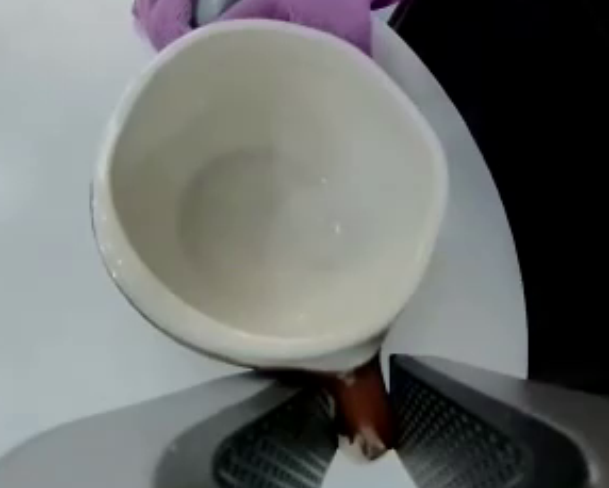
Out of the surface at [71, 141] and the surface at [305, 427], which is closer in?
It looks like the surface at [305, 427] is nearer.
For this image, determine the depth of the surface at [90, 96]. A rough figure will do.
The depth is 13 centimetres.
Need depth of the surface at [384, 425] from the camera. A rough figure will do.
About 11 centimetres.
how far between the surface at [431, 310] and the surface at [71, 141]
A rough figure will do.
Close to 18 centimetres.
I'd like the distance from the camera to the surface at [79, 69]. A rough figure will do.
Approximately 13 centimetres.
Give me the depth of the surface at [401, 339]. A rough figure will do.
Looks like 15 centimetres.
